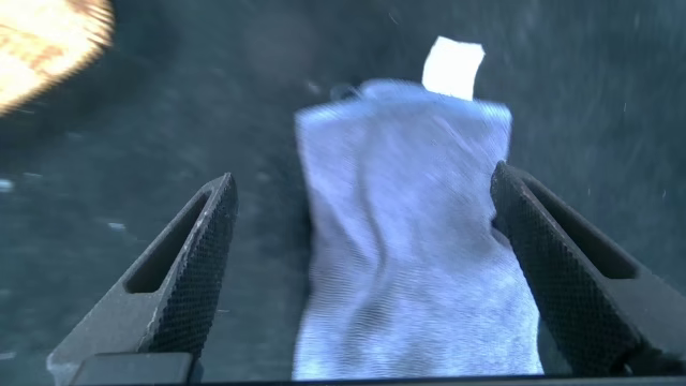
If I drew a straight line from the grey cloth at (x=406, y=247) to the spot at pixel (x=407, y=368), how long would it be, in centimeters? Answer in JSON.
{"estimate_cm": 5.3}
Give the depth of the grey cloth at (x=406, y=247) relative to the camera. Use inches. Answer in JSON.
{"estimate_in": 5.7}
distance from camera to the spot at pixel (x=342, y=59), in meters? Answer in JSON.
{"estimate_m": 0.175}
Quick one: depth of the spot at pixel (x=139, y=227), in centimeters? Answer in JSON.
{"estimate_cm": 16.3}
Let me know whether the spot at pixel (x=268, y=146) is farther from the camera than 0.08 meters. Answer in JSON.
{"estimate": true}
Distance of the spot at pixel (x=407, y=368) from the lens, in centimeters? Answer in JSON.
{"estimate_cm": 14.9}
